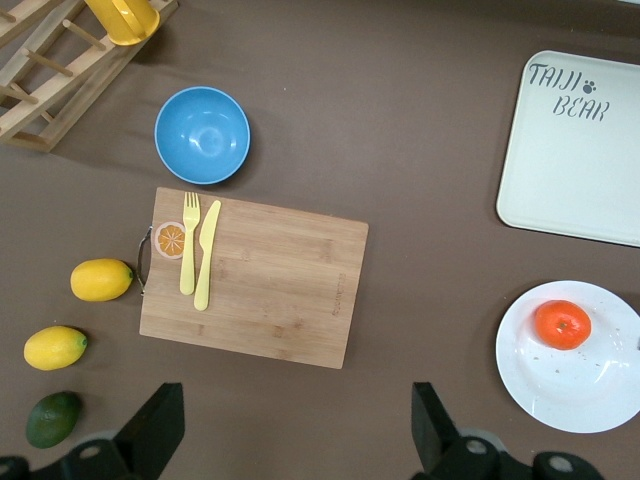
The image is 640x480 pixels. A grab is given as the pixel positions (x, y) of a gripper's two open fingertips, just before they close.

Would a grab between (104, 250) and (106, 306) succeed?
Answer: Yes

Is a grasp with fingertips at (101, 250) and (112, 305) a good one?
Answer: Yes

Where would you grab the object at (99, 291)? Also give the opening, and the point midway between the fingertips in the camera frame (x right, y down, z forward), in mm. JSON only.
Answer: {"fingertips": [[104, 252], [106, 305]], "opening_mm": 83, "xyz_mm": [-335, 54, 593]}

